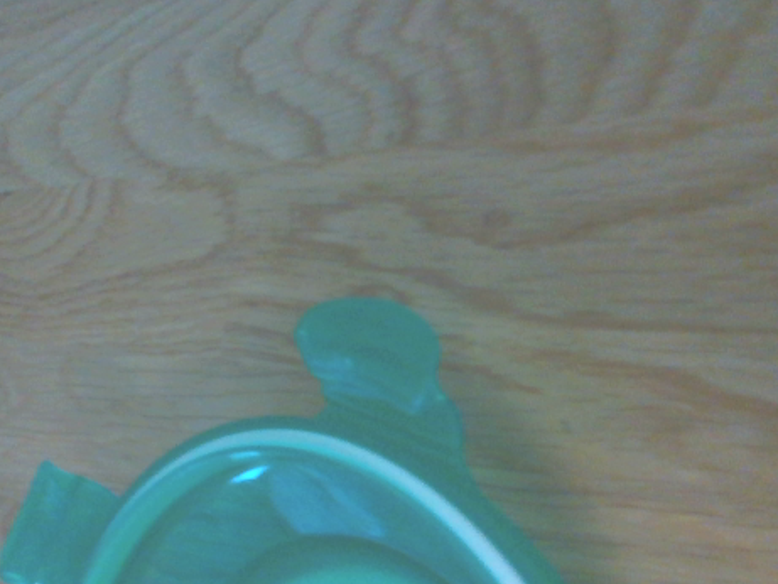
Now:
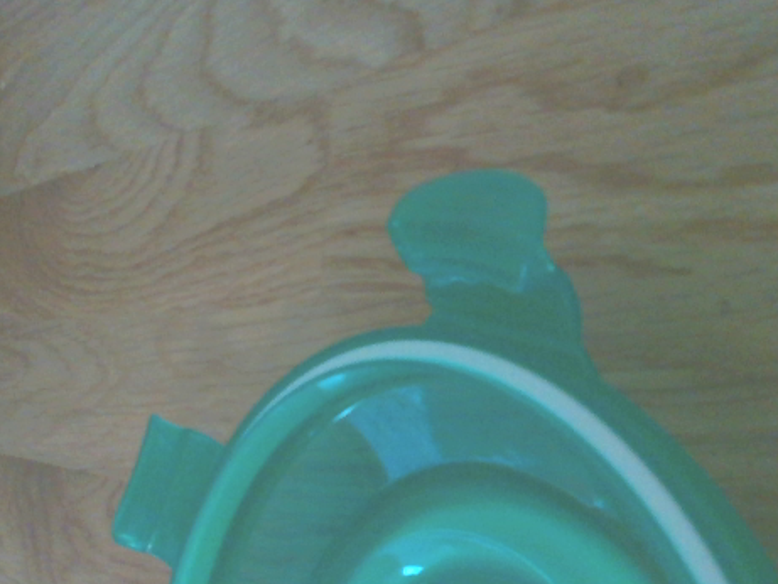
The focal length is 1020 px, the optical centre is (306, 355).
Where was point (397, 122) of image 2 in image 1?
[298, 213]
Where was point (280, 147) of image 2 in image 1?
[190, 213]
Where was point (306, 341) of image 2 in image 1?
[205, 396]
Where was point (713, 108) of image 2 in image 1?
[561, 258]
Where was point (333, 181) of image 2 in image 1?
[237, 255]
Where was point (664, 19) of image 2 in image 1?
[527, 174]
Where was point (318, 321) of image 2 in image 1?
[217, 380]
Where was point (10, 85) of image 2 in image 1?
out of view
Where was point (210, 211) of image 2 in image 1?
[119, 260]
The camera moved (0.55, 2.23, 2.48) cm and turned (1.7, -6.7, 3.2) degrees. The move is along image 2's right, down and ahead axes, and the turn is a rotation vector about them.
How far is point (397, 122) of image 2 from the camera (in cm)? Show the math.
Match in image 1: (298, 213)
Lens distortion: small
With the camera's turn undone = (298, 213) rotated by (-1.7, 6.7, -3.2) degrees = (410, 240)
Disparity in y = 240 - 122 = 118 px
Pixels from centre = 240 - 355 = -115 px
Depth = (focal length × move down - pixels from centre × move ahead) / disparity = (1020 × 2.23 - (-115) × 2.48) / 118 = (2274.6 - (-285.2)) / 118 = 2559.8 / 118 = 21.7 cm
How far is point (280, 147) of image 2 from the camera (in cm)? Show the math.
Match in image 1: (190, 213)
Lens distortion: small
With the camera's turn undone = (190, 213) rotated by (-1.7, 6.7, -3.2) degrees = (303, 248)
Disparity in y = 248 - 147 = 101 px
Pixels from centre = 248 - 355 = -107 px
Depth = (focal length × move down - pixels from centre × move ahead) / disparity = (1020 × 2.23 - (-107) × 2.48) / 101 = (2274.6 - (-265.36)) / 101 = 2539.96 / 101 = 25.1 cm
